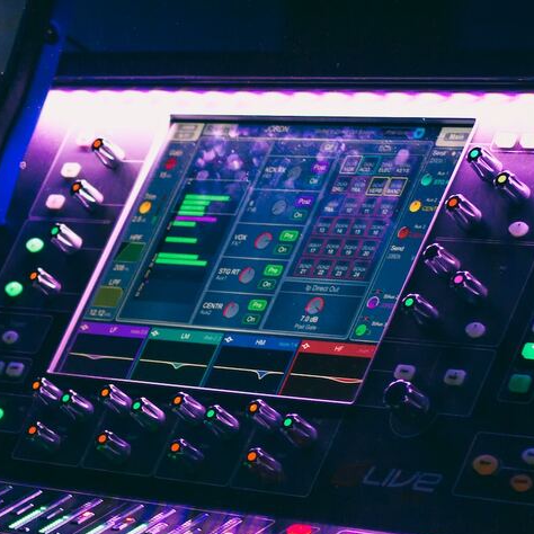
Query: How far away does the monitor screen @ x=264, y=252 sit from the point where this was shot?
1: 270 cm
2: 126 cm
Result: 2
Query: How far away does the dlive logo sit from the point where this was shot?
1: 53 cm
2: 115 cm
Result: 2
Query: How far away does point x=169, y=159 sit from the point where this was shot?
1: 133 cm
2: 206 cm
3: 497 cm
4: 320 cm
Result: 1
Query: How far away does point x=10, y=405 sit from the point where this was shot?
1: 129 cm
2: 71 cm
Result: 1
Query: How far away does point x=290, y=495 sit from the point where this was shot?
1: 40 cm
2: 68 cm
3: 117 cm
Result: 3
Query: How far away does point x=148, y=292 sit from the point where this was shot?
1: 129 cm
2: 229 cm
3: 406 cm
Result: 1
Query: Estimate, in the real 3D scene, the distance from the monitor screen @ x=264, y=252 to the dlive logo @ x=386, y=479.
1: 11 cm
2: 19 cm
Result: 2
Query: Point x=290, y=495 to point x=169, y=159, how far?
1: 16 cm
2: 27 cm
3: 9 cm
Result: 2
